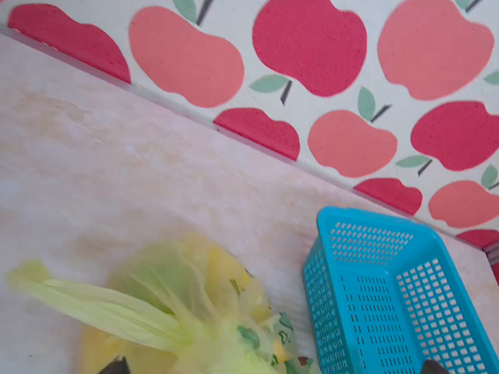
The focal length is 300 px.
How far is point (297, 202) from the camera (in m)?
0.55
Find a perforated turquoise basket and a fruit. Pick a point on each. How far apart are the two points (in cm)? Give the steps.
Perforated turquoise basket: pixel (393, 313), depth: about 51.8 cm
Fruit: pixel (42, 22), depth: about 46.9 cm
Gap in the image plane: about 71.0 cm
Depth gap = 51.8 - 46.9 = 4.9 cm
Distance = sqrt(gap in the image plane^2 + depth gap^2) = sqrt(71.0^2 + 4.9^2) = 71.2 cm
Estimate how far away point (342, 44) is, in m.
0.48
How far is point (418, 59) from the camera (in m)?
0.49
